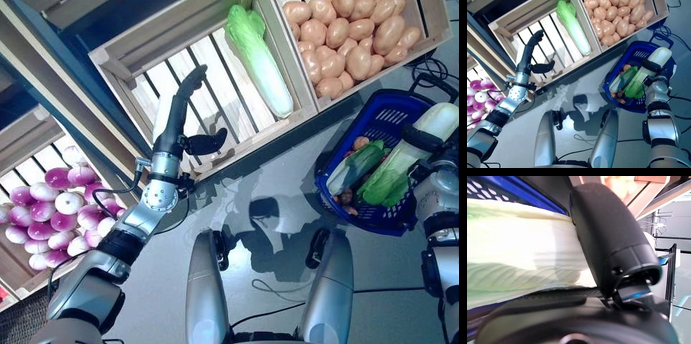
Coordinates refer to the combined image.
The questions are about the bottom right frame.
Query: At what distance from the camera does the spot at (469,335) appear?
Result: 187 millimeters
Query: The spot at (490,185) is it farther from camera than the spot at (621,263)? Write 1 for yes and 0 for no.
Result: 1
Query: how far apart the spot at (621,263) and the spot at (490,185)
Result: 281 millimeters
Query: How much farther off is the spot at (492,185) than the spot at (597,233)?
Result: 144 millimeters
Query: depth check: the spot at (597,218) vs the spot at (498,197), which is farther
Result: the spot at (498,197)
